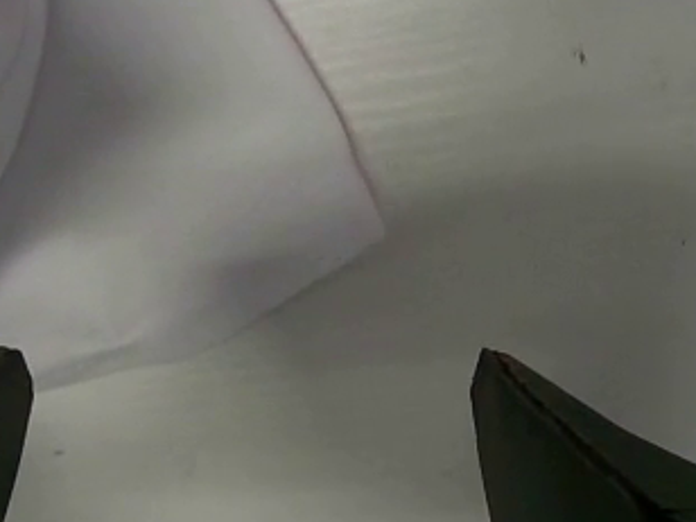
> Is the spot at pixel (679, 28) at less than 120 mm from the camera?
no
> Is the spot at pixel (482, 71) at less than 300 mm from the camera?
yes
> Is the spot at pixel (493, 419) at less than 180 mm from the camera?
yes
